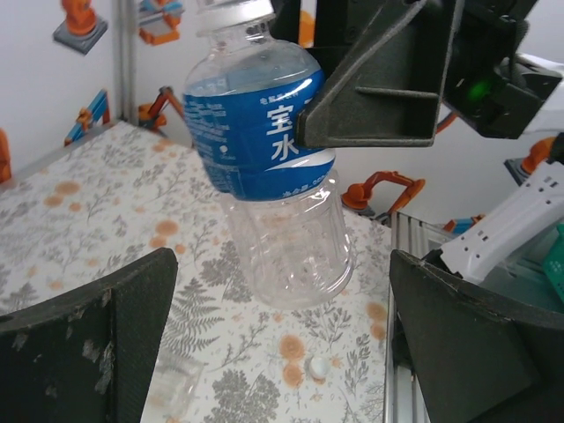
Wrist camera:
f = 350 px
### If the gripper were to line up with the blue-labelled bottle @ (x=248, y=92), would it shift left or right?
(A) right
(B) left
(B)

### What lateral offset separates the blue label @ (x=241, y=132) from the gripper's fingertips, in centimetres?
Left 1.6 centimetres.

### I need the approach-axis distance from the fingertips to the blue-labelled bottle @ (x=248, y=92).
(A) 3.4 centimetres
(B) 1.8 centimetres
(A)

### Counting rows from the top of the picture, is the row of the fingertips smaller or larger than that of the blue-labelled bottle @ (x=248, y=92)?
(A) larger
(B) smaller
(A)

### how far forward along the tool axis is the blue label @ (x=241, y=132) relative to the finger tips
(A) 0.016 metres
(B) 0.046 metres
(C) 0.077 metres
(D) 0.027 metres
(D)

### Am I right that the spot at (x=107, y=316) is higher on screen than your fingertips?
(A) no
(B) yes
(A)

